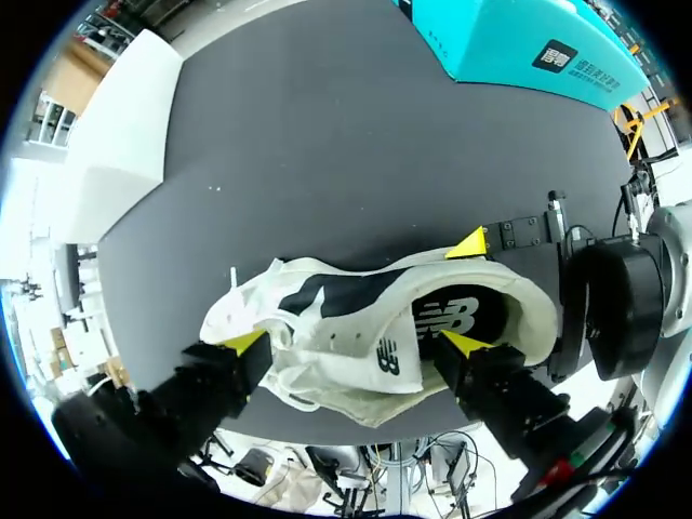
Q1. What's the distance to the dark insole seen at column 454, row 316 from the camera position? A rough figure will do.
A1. ~16 cm

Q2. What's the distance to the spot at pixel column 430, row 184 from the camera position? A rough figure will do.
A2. ~19 cm

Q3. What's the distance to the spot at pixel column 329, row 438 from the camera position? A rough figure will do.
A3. ~22 cm

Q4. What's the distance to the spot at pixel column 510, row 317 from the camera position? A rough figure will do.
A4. ~13 cm

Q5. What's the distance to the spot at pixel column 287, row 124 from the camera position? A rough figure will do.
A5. ~21 cm

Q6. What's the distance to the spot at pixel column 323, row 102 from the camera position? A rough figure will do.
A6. ~20 cm

